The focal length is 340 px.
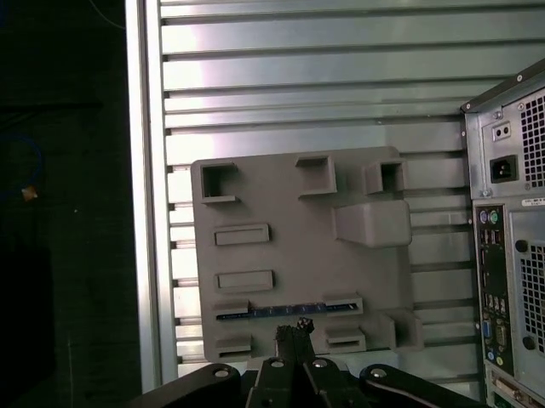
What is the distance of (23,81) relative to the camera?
121.0cm

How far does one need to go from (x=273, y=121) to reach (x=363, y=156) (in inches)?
3.96

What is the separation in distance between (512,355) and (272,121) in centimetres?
31.5

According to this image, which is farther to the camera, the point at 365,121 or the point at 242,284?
the point at 365,121

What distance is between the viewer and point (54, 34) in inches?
48.12

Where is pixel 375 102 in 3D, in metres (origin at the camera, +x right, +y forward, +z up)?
(0.111, 0.359, 0.114)

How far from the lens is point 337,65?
359 millimetres

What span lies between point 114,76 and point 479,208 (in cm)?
126.1

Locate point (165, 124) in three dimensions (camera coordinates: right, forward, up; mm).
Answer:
(-112, 356, 89)

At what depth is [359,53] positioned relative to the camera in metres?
0.360

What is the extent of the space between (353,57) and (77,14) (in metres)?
1.307

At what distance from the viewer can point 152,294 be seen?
0.351 meters

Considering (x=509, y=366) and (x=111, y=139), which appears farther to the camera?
(x=111, y=139)

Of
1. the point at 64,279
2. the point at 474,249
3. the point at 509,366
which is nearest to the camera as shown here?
the point at 509,366

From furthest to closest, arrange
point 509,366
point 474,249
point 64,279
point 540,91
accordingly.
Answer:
point 64,279
point 474,249
point 509,366
point 540,91

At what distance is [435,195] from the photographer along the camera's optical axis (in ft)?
1.173

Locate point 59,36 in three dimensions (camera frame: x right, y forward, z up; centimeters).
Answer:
(-77.7, 122.2, 63.1)

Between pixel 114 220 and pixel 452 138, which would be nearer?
pixel 452 138

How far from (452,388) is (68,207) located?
1.250 meters

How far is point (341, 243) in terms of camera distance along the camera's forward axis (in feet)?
1.134

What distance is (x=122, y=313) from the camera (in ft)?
3.841

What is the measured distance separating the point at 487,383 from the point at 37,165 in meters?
1.400

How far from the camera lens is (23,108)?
1.074 metres
